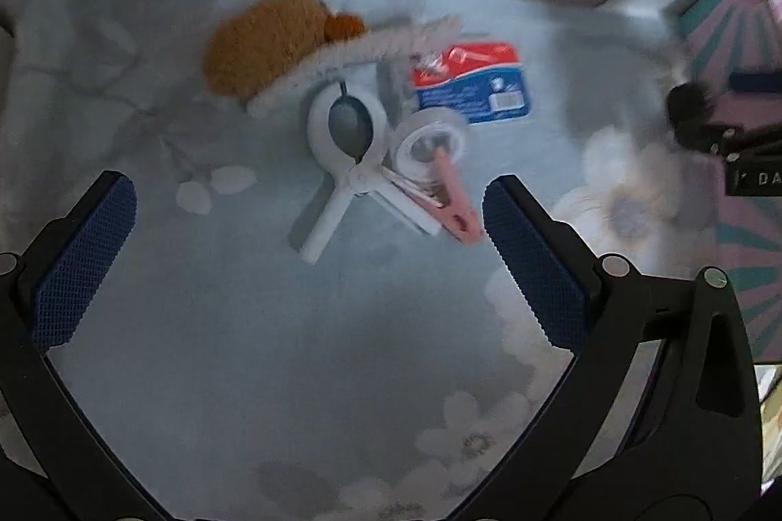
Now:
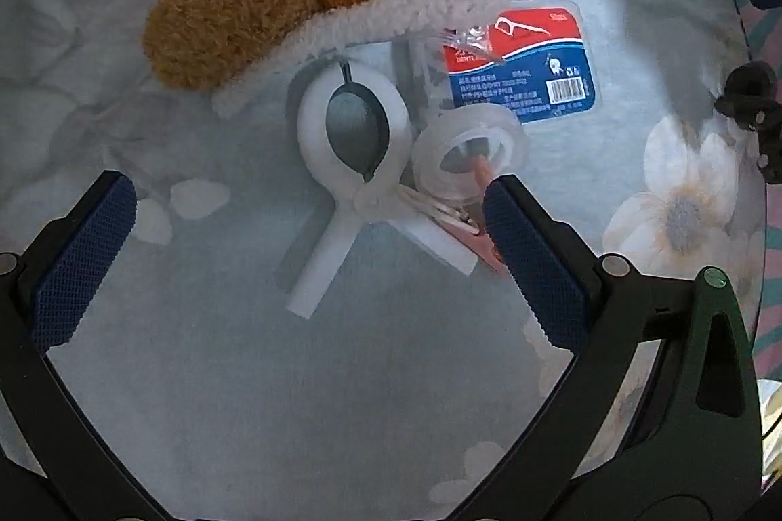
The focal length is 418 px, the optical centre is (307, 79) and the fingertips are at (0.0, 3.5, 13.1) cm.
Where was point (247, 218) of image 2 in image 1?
[268, 194]
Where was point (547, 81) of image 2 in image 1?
[491, 94]
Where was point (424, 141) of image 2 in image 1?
[398, 135]
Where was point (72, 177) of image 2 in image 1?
[132, 163]
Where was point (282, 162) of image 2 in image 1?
[295, 153]
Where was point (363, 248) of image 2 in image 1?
[354, 214]
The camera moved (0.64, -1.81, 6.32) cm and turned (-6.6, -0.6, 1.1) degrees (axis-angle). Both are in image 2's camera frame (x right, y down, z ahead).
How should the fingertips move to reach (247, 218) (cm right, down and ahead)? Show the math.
In image 1: (268, 194)
Lens distortion: small
Without the rotation = (268, 194) rotated by (6.6, 0.6, -1.1) degrees = (275, 144)
Disparity in y = 144 − 218 = -74 px
Pixels from centre = 144 − 79 = 65 px
Depth = (focal length × move down − pixels from centre × move ahead) / disparity = (418 × (-1.81) − 65 × 6.32) / (-74) = (-756.58 − 410.8) / (-74) = -1167.38 / (-74) = 15.8 cm
Right of the camera ≈ -2.4 cm
Down from the camera ≈ 5.5 cm
Offset = (right, down, depth) − fingertips = (-2.4, 5.5, 15.8) − (0.0, 3.5, 13.1) = (-2.4, 2.0, 2.7) cm
If I closed now, would that point be between the fingertips? no
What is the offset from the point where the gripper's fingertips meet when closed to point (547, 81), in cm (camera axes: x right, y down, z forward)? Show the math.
In image 1: (491, 94)
Lens distortion: too large to triangulate
Depth ≈ 16.9 cm
Right of the camera ≈ 11.0 cm
Down from the camera ≈ 0.1 cm
Offset = (right, down, depth) − fingertips = (11.0, 0.1, 16.9) − (0.0, 3.5, 13.1) = (11.0, -3.4, 3.8) cm
If I closed now, would that point be between the fingertips? no
